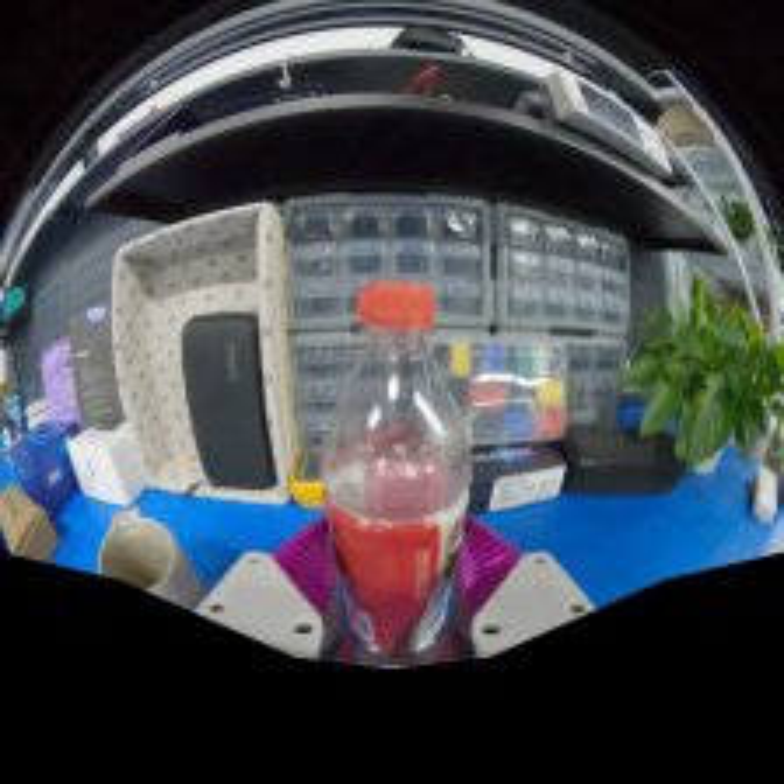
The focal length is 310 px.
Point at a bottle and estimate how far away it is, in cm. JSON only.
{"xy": [397, 470], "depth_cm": 8.9}
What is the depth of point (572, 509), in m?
0.309
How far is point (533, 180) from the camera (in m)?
0.358
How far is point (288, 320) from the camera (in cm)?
37.0
